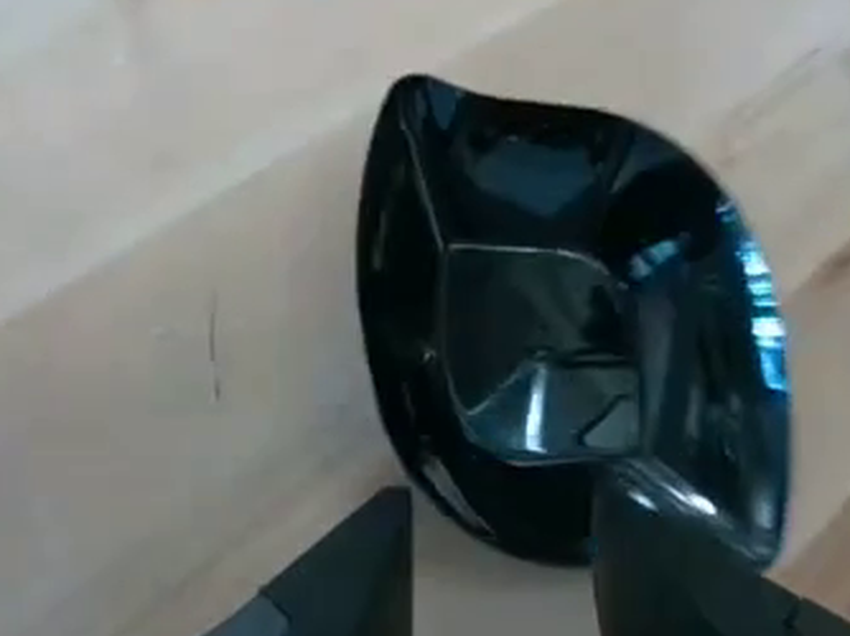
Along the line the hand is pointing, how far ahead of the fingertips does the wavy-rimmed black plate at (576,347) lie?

5.2 cm

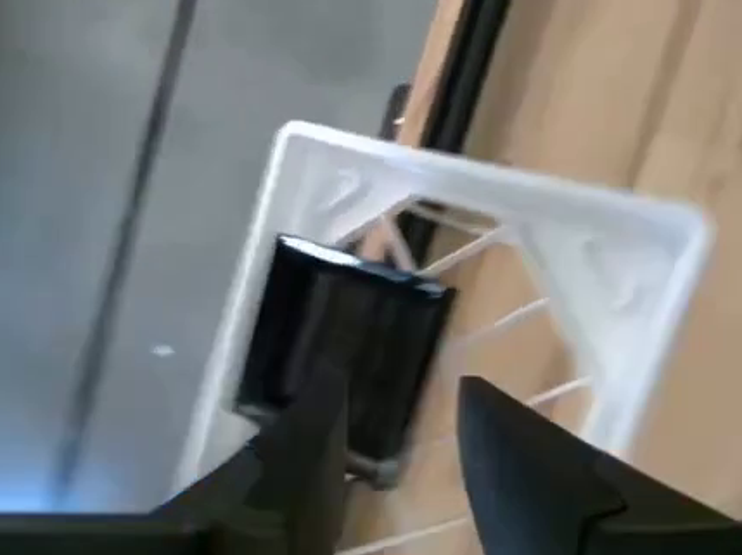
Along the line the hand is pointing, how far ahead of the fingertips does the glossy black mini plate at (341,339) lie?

6.4 cm

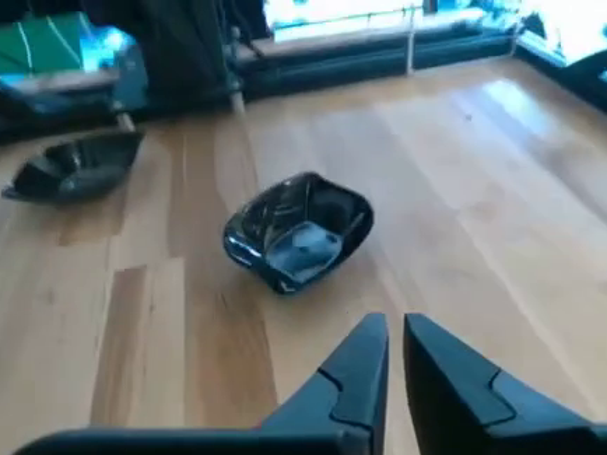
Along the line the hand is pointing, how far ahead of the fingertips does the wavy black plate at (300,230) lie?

16.4 cm

